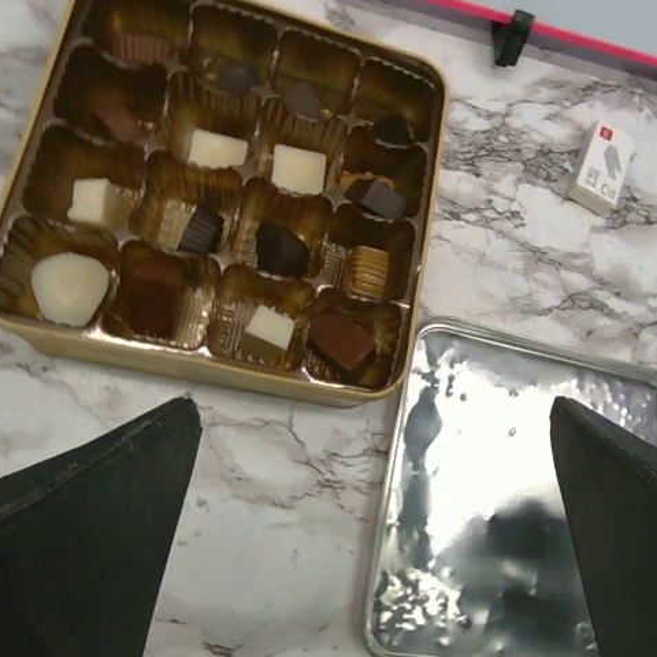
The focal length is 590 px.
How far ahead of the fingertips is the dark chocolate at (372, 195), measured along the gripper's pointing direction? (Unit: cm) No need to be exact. 16
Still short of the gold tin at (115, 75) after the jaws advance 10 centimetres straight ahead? Yes.
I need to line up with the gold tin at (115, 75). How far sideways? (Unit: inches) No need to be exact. left by 5
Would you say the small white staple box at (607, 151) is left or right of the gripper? right
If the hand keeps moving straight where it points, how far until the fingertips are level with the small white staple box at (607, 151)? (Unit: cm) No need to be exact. 26
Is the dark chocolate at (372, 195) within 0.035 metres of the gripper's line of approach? No.
